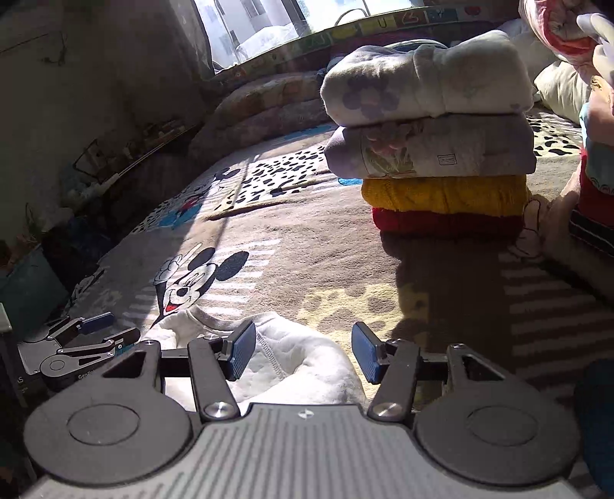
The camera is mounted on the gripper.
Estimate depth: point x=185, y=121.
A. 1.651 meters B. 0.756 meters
A.
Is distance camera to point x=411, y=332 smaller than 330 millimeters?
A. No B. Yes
B.
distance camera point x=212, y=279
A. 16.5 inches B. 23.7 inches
A.
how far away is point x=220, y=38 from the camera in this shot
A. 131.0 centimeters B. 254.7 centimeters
A.
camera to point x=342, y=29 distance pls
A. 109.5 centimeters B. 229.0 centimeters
A.
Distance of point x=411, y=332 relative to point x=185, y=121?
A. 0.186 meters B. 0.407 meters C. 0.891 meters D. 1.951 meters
D.
